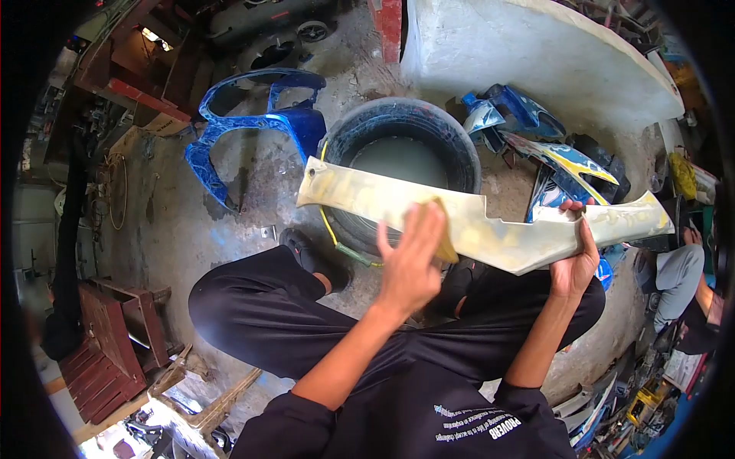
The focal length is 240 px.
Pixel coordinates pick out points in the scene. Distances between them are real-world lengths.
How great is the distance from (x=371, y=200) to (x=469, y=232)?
16.7 centimetres

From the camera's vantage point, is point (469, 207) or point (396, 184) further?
point (396, 184)

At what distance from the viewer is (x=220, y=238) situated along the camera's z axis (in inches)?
30.22

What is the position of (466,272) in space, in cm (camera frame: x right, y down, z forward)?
(27.5, 10.2, 64.5)

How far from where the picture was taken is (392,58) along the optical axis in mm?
571

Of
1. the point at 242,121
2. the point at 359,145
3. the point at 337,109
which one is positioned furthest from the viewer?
the point at 337,109

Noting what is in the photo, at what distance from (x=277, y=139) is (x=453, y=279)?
2.405 ft

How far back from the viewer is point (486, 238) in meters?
0.303

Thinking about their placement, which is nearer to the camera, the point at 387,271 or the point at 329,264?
the point at 387,271

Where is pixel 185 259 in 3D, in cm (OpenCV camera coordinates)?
(-80.2, 9.8, 77.8)

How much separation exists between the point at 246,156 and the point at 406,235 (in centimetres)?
70.8

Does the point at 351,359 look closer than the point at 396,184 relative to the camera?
Yes

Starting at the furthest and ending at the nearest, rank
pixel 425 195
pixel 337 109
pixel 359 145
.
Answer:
1. pixel 337 109
2. pixel 359 145
3. pixel 425 195

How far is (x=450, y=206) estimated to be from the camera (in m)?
0.332

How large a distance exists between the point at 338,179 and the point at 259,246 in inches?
19.29

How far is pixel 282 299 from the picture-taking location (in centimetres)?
33.2

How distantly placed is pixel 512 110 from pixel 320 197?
54.4cm

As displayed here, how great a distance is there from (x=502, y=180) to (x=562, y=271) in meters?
0.483

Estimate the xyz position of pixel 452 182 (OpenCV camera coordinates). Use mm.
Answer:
(198, -132, 542)

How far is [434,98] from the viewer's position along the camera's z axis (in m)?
0.580

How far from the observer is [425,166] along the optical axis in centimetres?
57.7

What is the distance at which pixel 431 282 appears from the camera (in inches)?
12.65

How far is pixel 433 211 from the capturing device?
333 millimetres
